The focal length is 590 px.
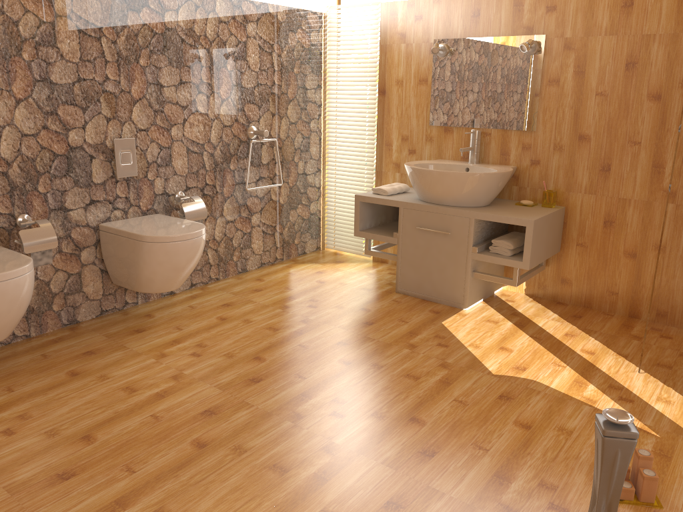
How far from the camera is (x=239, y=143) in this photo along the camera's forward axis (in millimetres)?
3702

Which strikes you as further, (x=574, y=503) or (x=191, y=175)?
(x=191, y=175)

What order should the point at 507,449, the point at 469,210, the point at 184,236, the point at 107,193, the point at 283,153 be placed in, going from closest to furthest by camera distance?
the point at 507,449 → the point at 184,236 → the point at 107,193 → the point at 469,210 → the point at 283,153

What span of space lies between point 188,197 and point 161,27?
91 cm

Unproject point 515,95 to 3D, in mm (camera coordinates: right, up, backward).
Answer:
(1013, 931, -3434)

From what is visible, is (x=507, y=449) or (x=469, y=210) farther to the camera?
(x=469, y=210)

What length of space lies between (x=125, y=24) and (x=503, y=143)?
7.17 ft

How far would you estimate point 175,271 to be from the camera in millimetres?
2932

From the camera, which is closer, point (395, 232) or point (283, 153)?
point (395, 232)

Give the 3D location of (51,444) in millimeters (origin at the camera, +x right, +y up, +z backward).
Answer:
(-997, -648, -2035)

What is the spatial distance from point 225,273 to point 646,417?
251cm

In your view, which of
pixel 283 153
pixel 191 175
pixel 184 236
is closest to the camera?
pixel 184 236

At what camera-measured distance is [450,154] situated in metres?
3.77

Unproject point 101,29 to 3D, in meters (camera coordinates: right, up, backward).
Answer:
(-1.16, 1.10, -2.87)

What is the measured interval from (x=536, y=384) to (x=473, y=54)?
203 centimetres

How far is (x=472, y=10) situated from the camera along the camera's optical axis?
11.5 feet

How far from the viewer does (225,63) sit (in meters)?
3.50

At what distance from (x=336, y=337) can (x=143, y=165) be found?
54.9 inches

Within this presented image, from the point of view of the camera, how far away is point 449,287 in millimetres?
3396

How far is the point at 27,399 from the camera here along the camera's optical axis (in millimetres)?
2327

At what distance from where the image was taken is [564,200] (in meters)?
3.39

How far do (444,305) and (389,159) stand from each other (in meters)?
1.17

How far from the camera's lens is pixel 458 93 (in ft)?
12.0
